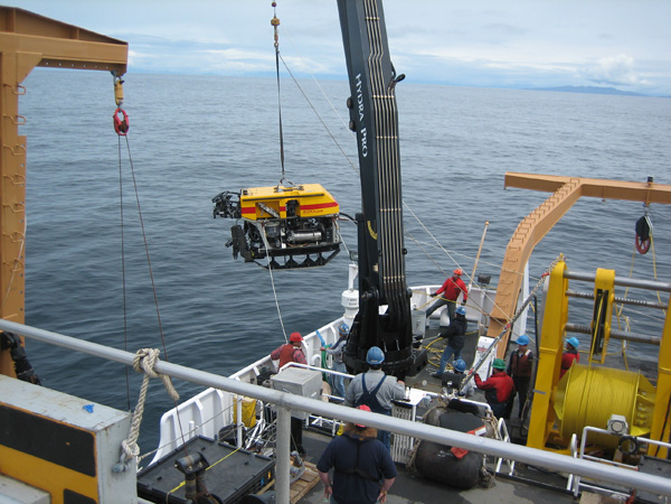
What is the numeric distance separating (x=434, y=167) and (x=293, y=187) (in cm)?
4606

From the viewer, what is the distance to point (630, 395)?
8711mm

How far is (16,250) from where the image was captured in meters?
6.49

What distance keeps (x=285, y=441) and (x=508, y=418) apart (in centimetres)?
820

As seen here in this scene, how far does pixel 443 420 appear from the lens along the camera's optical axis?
24.8 ft

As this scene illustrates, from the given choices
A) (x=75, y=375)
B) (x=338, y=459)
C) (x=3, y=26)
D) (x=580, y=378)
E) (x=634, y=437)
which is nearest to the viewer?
(x=338, y=459)

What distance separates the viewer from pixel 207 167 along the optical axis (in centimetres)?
5081

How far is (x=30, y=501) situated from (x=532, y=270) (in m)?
26.5

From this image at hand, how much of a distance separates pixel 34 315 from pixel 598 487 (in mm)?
17686

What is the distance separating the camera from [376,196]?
10758 mm

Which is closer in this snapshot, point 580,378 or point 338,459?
point 338,459

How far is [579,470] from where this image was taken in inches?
102

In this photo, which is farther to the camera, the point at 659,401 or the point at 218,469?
the point at 659,401

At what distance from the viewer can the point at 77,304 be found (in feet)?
68.9

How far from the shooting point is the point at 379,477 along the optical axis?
4.73 m

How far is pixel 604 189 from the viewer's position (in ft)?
53.7

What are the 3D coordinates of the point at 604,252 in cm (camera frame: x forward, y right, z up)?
(3228, 1348, -3)

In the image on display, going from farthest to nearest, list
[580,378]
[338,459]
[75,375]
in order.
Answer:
[75,375] → [580,378] → [338,459]

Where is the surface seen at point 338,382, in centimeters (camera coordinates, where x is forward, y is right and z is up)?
(1120, 5, -226)

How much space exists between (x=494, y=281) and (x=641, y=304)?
19182mm

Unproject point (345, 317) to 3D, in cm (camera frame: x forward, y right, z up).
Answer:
(1445, 21, -147)

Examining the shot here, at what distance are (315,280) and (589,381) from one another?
735 inches

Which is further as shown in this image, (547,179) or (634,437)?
(547,179)
